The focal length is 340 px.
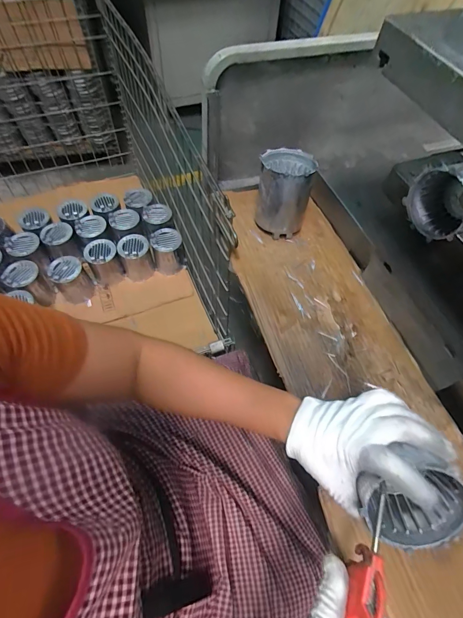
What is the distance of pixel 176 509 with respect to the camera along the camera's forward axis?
45.1cm

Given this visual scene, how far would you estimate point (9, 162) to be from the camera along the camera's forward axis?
1.654 m

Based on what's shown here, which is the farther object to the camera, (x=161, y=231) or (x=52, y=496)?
(x=161, y=231)

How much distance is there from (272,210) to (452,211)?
0.864 ft

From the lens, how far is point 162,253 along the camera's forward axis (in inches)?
38.94

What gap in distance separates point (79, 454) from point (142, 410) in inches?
11.56

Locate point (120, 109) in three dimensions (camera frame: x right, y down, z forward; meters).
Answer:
(-0.408, -0.731, 1.235)

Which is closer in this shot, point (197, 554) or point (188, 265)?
point (197, 554)

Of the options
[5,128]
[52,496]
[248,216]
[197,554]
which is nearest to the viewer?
[52,496]

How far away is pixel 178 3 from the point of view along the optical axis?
157.9cm

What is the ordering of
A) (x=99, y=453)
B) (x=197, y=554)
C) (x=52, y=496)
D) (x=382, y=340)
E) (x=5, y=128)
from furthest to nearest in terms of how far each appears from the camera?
(x=5, y=128), (x=382, y=340), (x=197, y=554), (x=99, y=453), (x=52, y=496)

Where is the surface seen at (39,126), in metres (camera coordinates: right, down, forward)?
(-0.912, -0.870, 1.605)

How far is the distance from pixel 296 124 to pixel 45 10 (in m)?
0.977

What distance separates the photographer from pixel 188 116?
2.053m

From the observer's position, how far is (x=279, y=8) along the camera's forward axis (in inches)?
69.06

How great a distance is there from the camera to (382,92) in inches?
24.73

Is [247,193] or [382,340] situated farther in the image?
[247,193]

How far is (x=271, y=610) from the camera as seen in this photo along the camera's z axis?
46.7 cm

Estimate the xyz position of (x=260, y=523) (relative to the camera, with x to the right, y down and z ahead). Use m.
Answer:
(0.046, 0.334, 0.525)

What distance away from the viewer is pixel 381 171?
24.88 inches

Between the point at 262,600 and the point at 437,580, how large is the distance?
0.235 m

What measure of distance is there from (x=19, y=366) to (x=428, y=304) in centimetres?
48.7

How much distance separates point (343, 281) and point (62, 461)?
0.476 m
